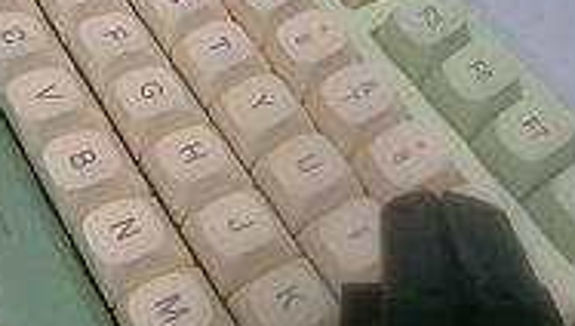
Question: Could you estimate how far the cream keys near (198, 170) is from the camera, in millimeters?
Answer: 139 millimeters

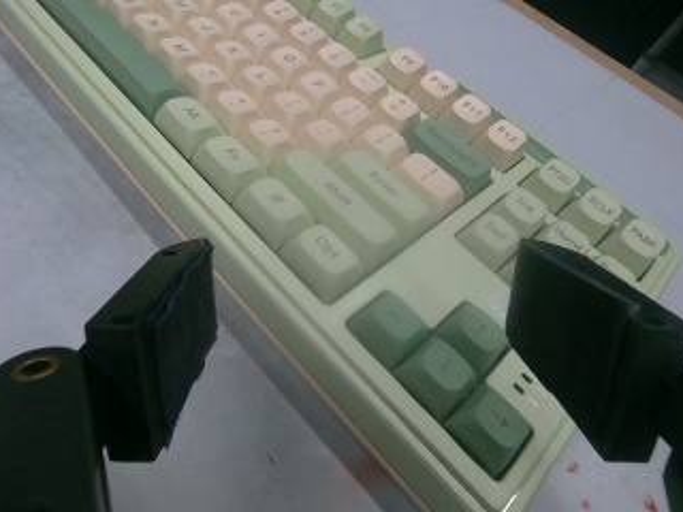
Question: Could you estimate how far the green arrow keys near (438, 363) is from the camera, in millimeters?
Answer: 128 millimeters

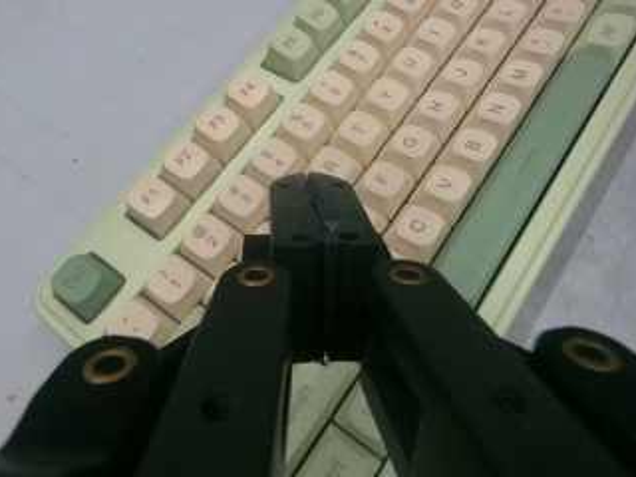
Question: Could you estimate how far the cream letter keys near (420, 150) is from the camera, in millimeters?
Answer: 156 millimeters

